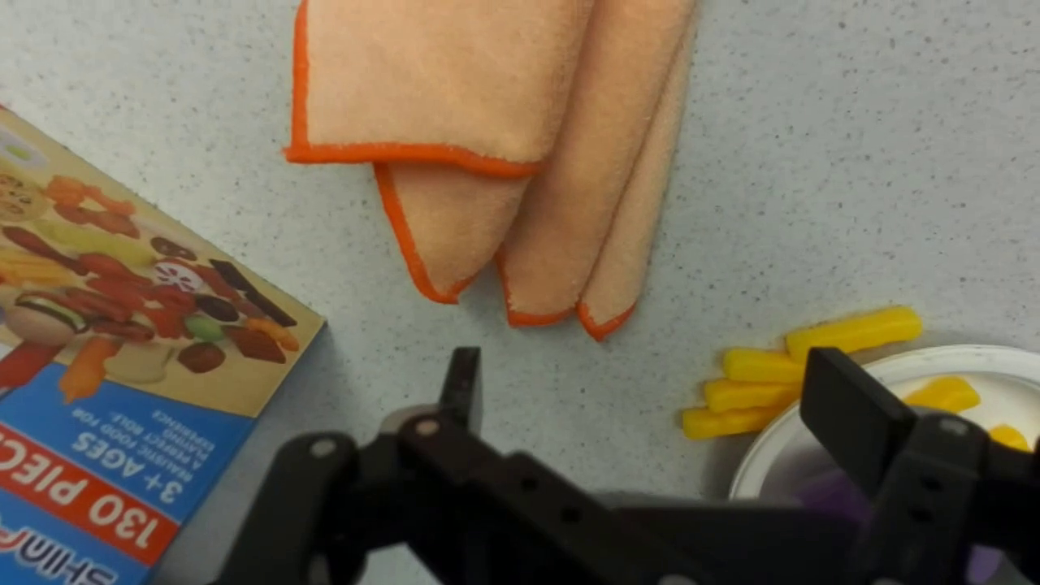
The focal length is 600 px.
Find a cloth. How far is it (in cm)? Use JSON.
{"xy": [439, 74], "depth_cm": 18.7}
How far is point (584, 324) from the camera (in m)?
0.252
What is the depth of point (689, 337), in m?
0.270
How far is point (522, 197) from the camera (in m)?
0.210
